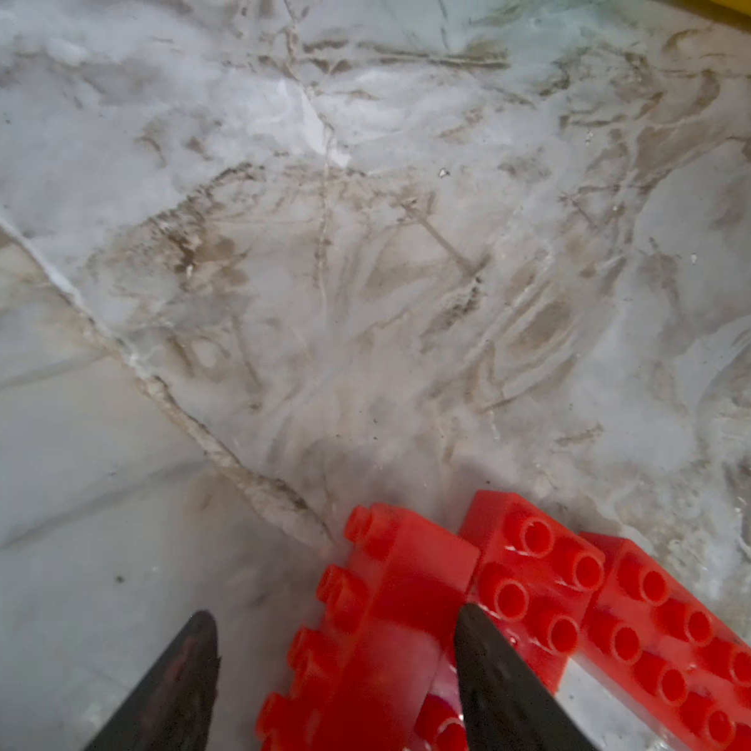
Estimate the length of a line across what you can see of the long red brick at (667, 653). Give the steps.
Actual size ≈ 3.0 cm
Opposite edges: (629, 696), (707, 609)
Size in the image = √((707 - 629)² + (696 - 609)²) = 117 px
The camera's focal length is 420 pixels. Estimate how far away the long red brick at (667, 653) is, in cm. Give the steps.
Depth = focal length · actual size / size in the image = 420 · 3.0 / 117 = 10.8 cm
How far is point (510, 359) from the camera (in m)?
0.139
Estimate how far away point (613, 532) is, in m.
0.136
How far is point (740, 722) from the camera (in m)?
0.113
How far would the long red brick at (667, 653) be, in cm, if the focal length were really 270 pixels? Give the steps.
Depth = focal length · actual size / size in the image = 270 · 3.0 / 117 = 6.9 cm
